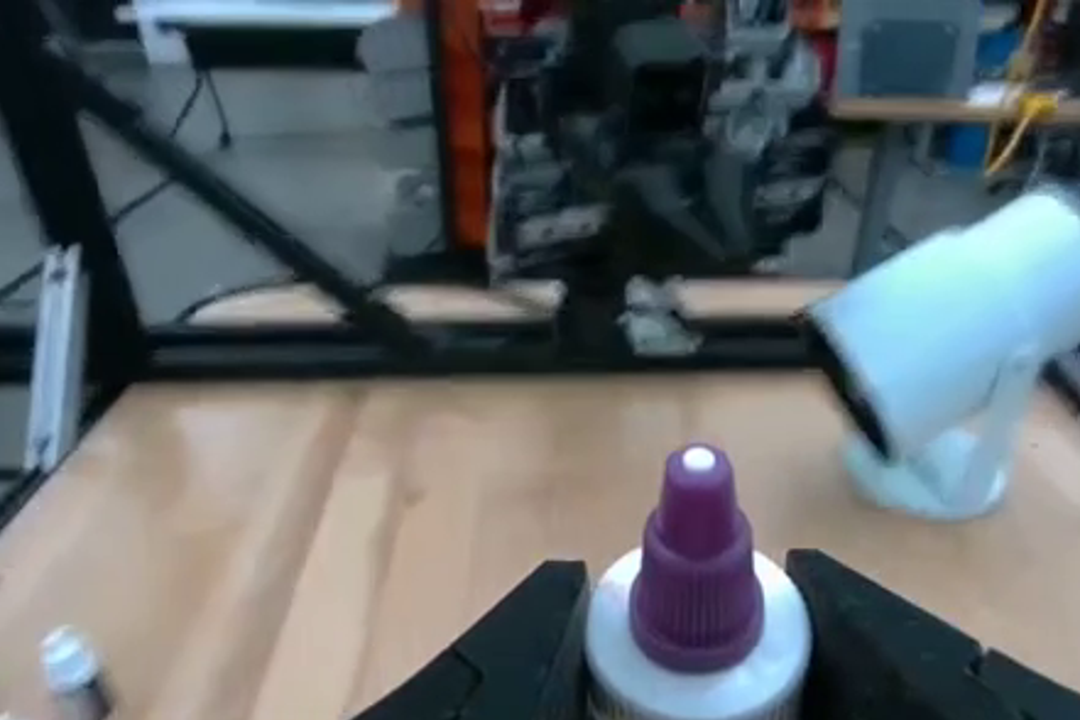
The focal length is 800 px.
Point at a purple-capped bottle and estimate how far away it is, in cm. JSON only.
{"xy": [696, 623], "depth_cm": 8.2}
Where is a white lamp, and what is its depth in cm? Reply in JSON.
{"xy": [941, 329], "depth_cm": 42.3}
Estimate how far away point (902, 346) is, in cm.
42.4
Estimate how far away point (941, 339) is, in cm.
42.2
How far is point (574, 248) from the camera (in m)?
0.422
